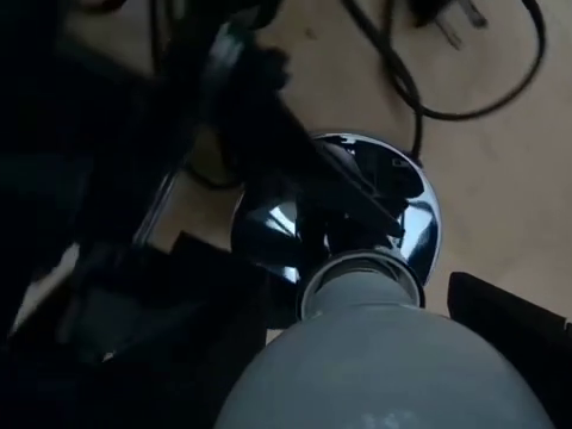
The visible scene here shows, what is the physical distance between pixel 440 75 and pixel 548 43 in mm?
54

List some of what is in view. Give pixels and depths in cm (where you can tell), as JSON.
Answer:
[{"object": "white lightbulb", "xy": [385, 359], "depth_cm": 6.4}, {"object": "round silvery socket", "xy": [341, 227]}]

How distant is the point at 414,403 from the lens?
0.06 meters

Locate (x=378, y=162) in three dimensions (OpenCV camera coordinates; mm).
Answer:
(43, -24, 174)

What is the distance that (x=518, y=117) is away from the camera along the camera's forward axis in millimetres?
178

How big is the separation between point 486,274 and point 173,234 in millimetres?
166

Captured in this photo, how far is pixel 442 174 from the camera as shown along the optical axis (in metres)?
0.19

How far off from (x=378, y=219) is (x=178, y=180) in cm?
9.8

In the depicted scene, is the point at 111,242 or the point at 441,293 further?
the point at 441,293

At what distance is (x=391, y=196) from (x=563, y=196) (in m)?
0.10

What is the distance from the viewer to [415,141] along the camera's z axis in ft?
0.59

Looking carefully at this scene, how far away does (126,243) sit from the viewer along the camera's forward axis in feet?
0.38

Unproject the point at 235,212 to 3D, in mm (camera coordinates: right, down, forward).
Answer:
(-23, -1, 182)

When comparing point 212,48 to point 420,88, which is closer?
point 212,48

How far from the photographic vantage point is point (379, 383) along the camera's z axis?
0.06m

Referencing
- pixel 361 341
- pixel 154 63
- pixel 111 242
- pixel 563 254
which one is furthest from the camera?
pixel 563 254

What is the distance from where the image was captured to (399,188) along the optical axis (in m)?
0.18

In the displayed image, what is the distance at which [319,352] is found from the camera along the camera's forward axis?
6.8 centimetres
